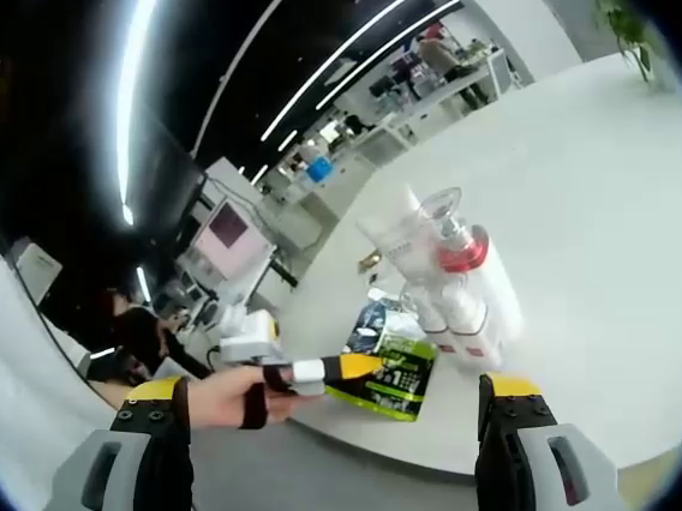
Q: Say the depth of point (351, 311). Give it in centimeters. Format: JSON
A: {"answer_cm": 48.1}
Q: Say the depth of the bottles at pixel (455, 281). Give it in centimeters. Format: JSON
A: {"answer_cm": 16.7}
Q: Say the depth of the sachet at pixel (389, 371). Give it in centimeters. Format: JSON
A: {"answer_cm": 26.5}
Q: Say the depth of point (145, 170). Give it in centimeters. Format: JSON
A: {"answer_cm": 64.5}
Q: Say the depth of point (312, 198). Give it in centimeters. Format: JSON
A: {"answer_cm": 376.7}
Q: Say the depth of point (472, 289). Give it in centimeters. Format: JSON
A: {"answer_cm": 16.5}
